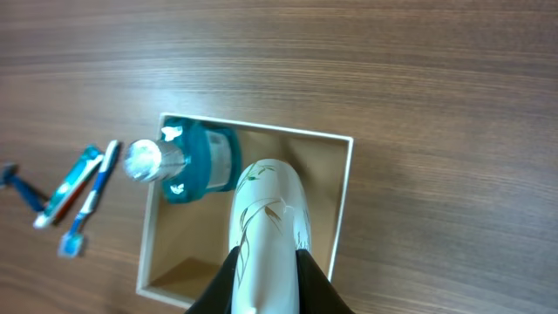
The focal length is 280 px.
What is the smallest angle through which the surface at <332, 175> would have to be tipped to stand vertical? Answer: ~89°
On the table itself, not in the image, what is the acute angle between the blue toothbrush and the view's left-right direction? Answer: ~58°
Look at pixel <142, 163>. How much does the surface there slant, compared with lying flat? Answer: ~8°
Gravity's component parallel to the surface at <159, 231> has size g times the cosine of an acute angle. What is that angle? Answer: ~1°
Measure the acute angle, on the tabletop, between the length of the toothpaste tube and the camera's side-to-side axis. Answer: ~52°
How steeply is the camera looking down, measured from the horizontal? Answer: ~79°
